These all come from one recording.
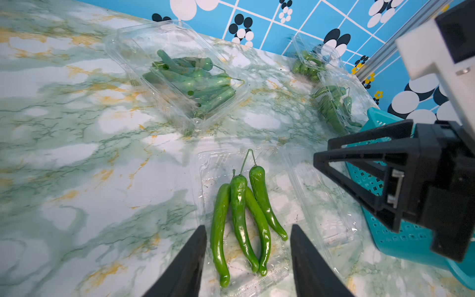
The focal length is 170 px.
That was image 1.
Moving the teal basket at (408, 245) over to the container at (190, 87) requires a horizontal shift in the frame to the left.
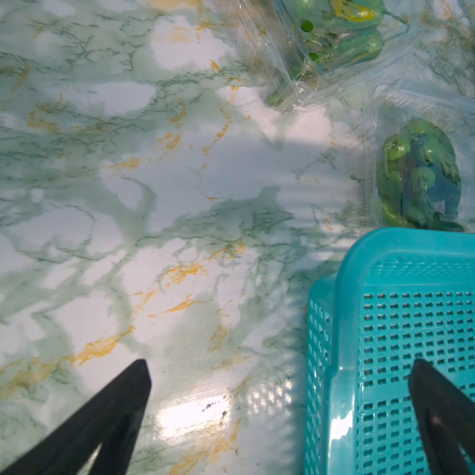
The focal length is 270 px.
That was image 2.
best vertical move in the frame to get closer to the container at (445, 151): up
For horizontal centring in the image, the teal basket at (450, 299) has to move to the left.
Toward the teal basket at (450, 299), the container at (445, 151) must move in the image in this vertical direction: down.
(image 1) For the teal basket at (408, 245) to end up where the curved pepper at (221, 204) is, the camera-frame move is 27.0 centimeters left, 7.2 centimeters up and 3.8 centimeters back.
